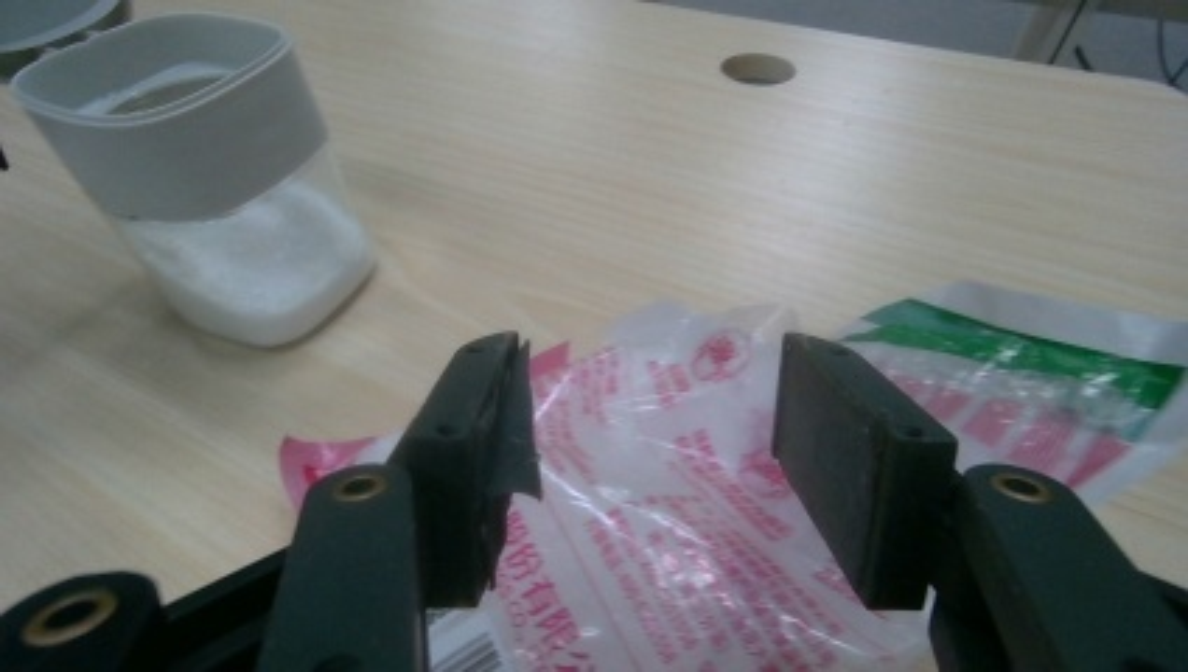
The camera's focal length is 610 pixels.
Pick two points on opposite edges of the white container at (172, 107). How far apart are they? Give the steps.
Actual size ≈ 7.9 cm
Opposite edges: (124, 230), (310, 95)
Apparent size = √((310 - 124)² + (230 - 95)²) = 230 px
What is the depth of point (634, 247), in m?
0.286
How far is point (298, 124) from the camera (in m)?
0.216
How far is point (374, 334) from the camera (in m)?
0.256
